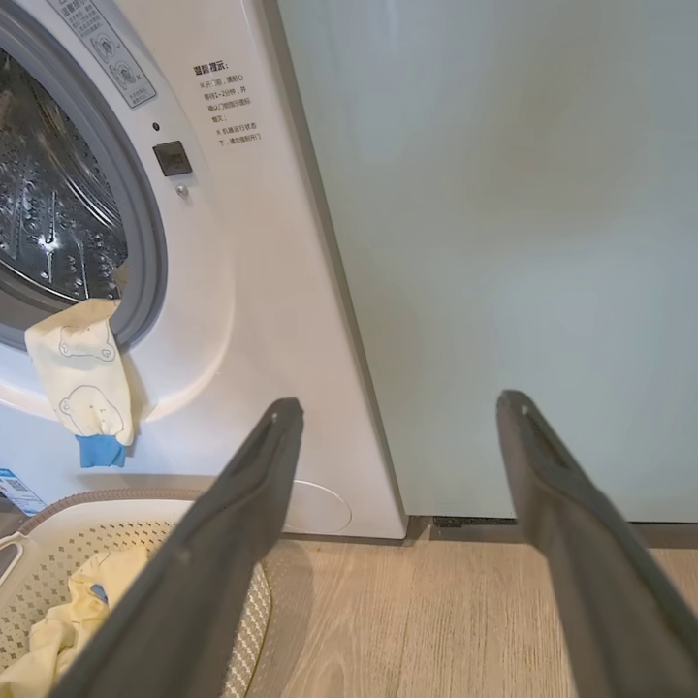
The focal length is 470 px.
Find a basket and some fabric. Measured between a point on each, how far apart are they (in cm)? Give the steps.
Basket: pixel (112, 520), depth ~ 55.6 cm
Fabric: pixel (69, 340), depth ~ 45.6 cm
Gap across the image ~ 21.4 cm
Depth gap = 55.6 - 45.6 = 10.0 cm
Total distance = sqrt(gap across the image**2 + depth gap**2) = sqrt(21.4**2 + 10.0**2) = 23.6 cm
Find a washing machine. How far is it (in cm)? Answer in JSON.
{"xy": [43, 146], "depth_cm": 47.7}
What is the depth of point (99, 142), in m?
0.330
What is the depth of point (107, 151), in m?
0.334
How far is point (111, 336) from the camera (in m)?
0.448
